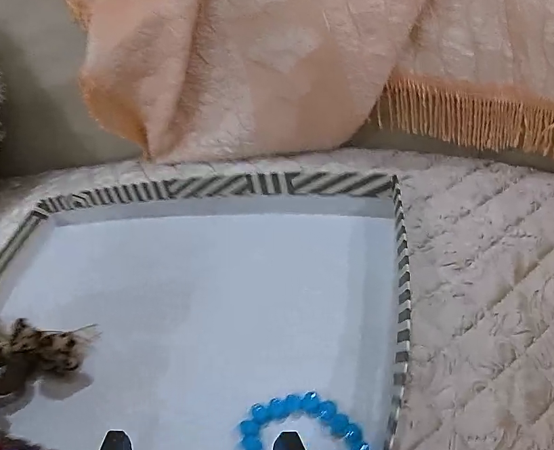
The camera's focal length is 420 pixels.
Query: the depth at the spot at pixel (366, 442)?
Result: Around 17.8 cm.
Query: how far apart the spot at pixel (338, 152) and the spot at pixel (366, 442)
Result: Straight line: 28.2 cm.
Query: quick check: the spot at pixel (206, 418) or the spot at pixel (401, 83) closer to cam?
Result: the spot at pixel (206, 418)
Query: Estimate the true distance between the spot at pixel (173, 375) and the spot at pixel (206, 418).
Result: They're about 3.8 cm apart.
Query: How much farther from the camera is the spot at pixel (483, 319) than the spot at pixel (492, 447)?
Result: 6.1 cm.
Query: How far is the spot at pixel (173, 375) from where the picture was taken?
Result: About 23.0 cm from the camera.
